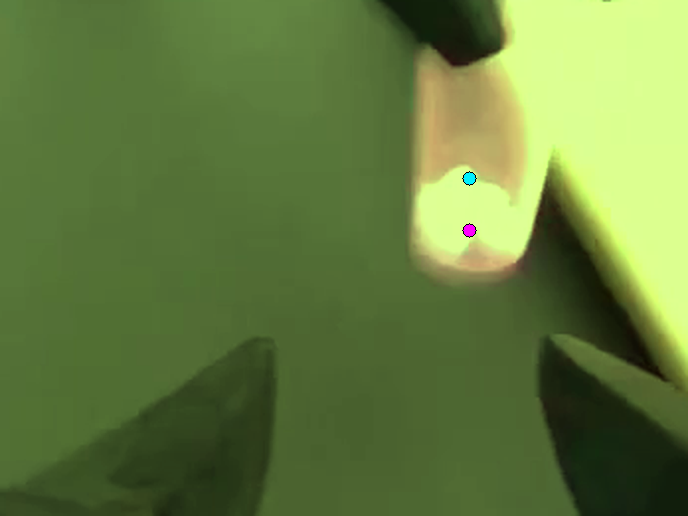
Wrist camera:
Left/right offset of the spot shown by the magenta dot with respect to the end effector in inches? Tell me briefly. For the spot shown by the magenta dot: 0.5 inches to the right.
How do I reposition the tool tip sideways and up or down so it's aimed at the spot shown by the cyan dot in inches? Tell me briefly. 0.4 inches to the right and 1.1 inches up should do it.
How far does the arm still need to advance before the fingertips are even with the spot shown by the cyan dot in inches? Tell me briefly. Estimated 0.4 inches.
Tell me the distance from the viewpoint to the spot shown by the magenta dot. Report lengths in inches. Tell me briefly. It's about 4.6 inches away.
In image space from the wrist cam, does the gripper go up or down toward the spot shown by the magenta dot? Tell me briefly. Go up to aim at the spot shown by the magenta dot.
